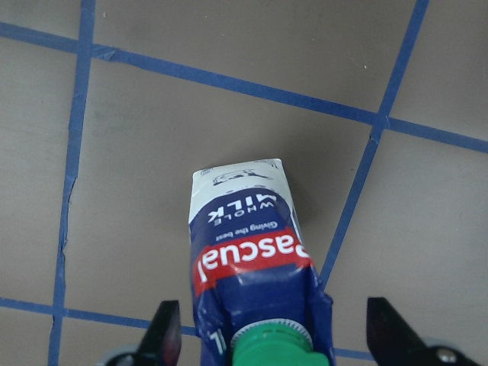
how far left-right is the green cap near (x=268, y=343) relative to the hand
0.4 centimetres left
